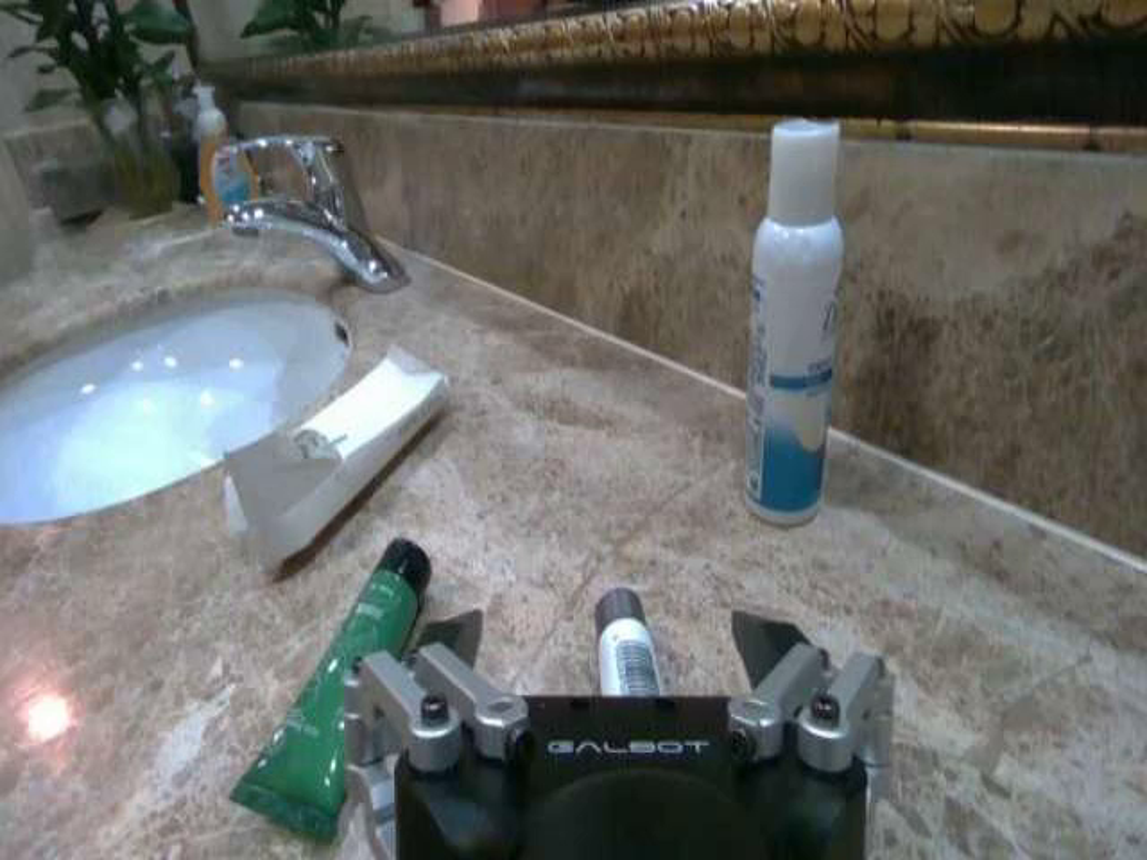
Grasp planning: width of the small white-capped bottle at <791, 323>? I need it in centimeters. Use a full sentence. To fit around the small white-capped bottle at <791, 323>, the fingers should spread 4 centimeters.
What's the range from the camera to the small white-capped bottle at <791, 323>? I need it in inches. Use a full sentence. The small white-capped bottle at <791, 323> lies at roughly 10 inches from the camera.
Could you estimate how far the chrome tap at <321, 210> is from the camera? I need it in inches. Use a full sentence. The z-distance from the camera to the chrome tap at <321, 210> is 25 inches.
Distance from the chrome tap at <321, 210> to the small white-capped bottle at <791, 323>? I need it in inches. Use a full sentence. A straight line from the small white-capped bottle at <791, 323> to the chrome tap at <321, 210> would be 21 inches long.
